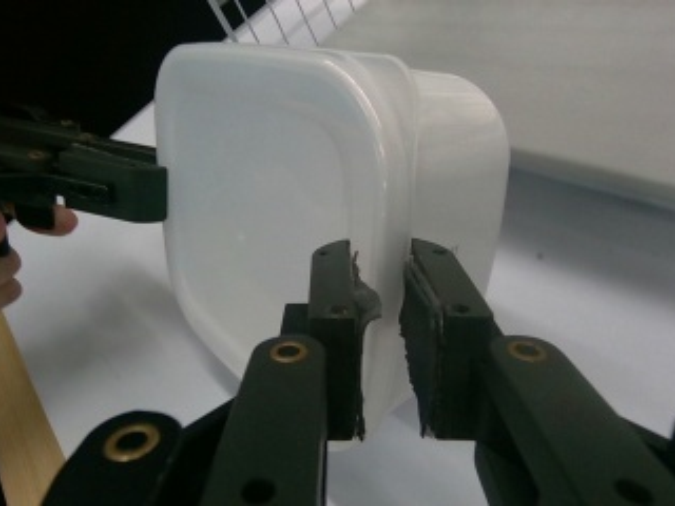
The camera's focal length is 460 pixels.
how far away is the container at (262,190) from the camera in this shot 6.3 inches
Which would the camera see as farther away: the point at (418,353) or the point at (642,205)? the point at (642,205)
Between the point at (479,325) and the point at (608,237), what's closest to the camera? the point at (479,325)
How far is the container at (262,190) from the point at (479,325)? 4.1 inches
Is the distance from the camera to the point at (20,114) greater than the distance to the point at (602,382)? yes
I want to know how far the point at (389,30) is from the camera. 13.9 inches
